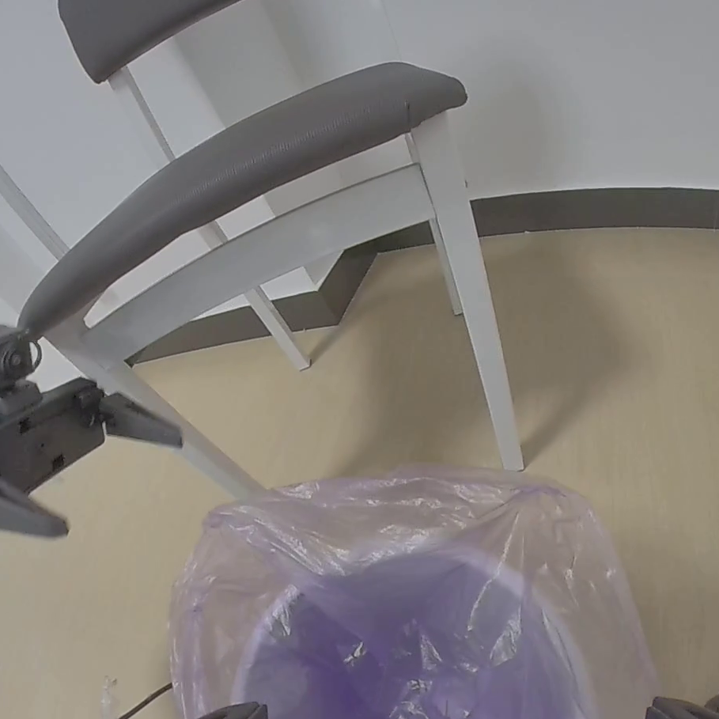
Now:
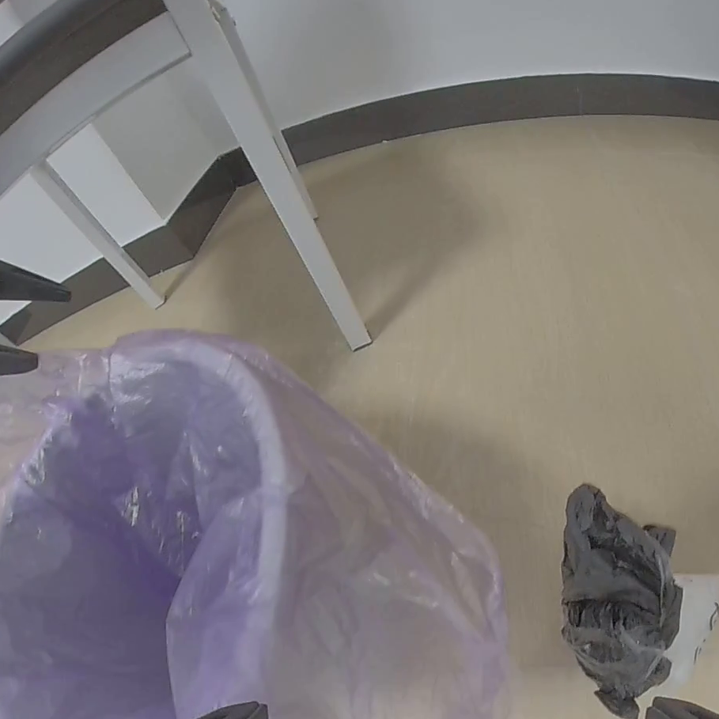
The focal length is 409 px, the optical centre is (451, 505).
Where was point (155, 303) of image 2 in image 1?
[300, 364]
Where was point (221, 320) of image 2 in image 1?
[372, 405]
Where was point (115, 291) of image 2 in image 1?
[253, 337]
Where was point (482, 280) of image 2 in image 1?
[630, 418]
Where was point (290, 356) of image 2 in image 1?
[447, 462]
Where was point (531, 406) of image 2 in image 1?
[667, 557]
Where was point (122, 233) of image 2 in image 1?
[273, 289]
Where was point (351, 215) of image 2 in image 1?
[501, 316]
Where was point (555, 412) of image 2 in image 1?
[687, 565]
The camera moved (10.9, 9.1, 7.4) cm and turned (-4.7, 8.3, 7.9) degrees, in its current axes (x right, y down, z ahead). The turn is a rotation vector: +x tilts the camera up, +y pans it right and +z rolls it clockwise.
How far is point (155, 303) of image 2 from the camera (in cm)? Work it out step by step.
Same point in image 1: (300, 364)
Lens distortion: too large to triangulate
Depth: about 61.1 cm
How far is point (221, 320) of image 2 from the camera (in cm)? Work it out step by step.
Same point in image 1: (372, 405)
Lens distortion: too large to triangulate
Depth: about 55.4 cm
